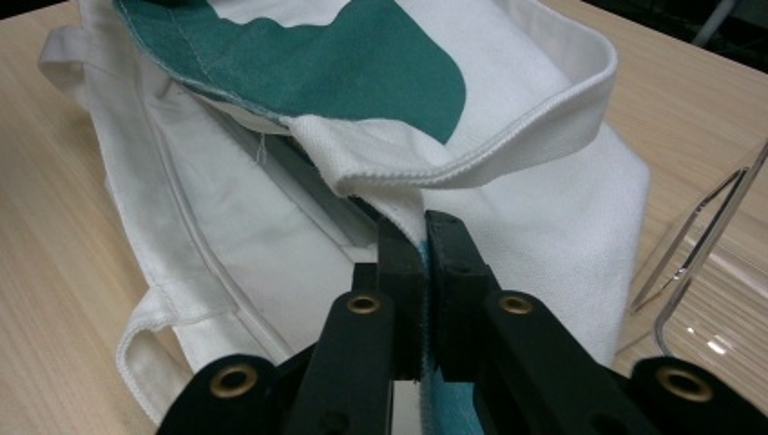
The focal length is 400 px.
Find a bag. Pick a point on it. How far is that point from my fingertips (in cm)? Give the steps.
Where the fingertips would meet: pixel (414, 240), depth ≈ 11.2 cm
Bag: pixel (502, 154), depth ≈ 12.0 cm
Ahead = object depth - fingertip depth = 12.0 - 11.2 = 0.8 cm
Right of the fingertips ≈ 2.8 cm
Down from the fingertips ≈ -2.6 cm
Total distance = √(ahead² + right² + down²) = √(0.8² + 2.8² + (-2.6)²) = 3.9 cm
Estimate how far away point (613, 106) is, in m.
0.302
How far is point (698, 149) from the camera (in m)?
0.276
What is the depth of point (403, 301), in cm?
7.8
